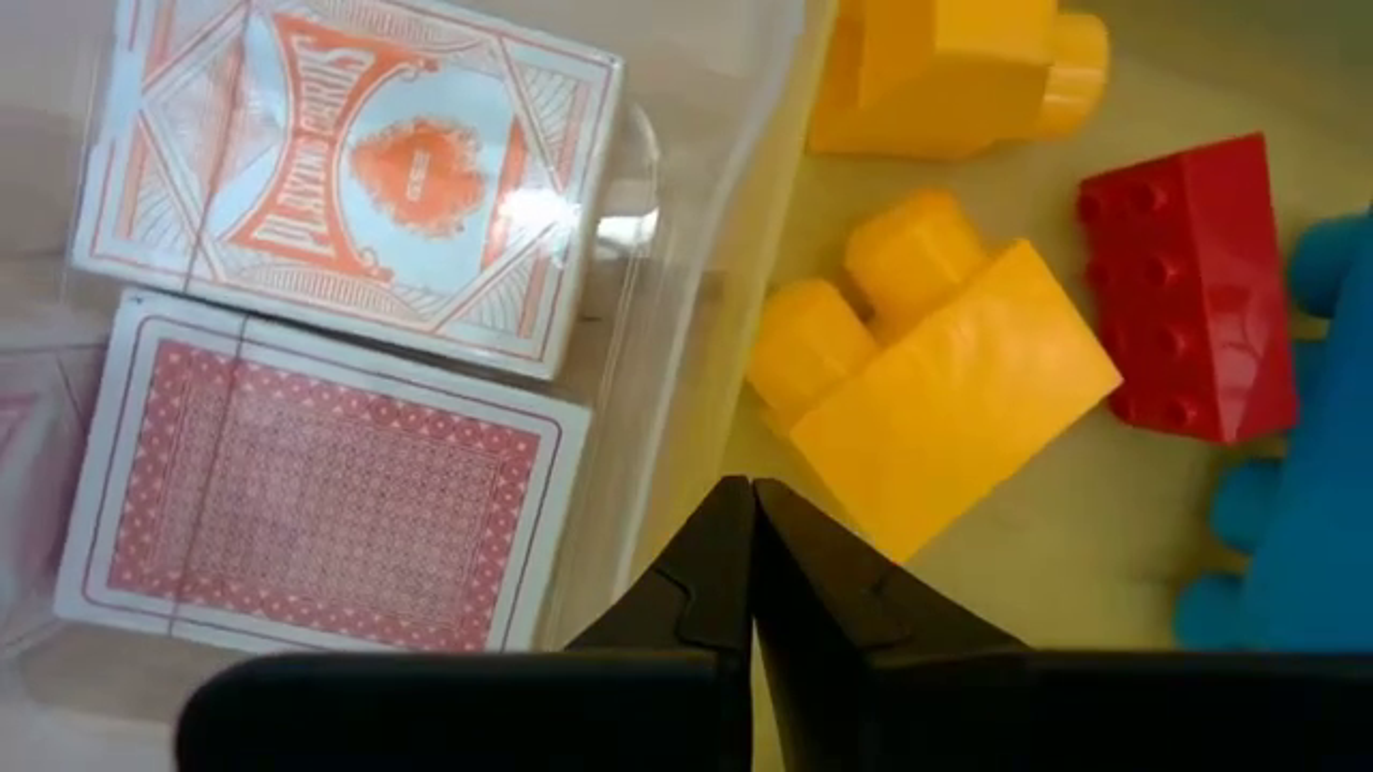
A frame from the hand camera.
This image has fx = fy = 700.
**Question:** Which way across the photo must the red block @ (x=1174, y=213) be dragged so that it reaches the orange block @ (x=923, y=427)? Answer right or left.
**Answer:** left

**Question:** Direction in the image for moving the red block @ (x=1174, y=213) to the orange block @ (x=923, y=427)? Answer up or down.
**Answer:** down

